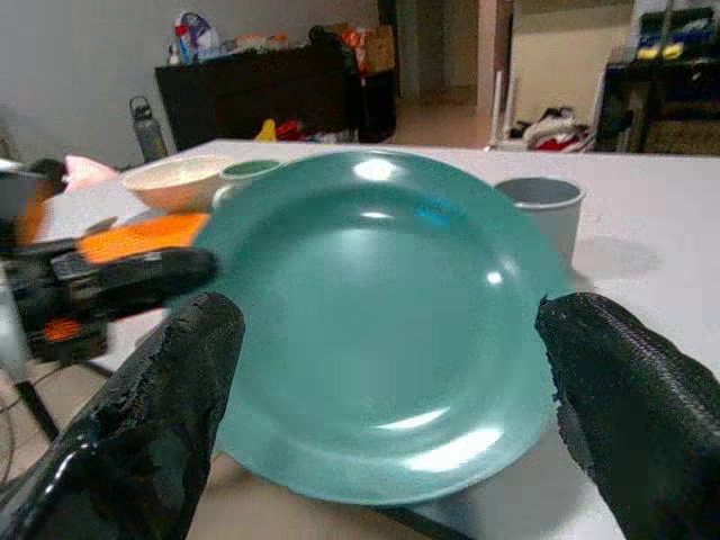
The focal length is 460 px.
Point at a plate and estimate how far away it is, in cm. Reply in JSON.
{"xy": [383, 327], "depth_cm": 25.9}
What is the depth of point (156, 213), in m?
0.73
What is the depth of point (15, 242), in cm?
23.0
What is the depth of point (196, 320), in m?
0.08
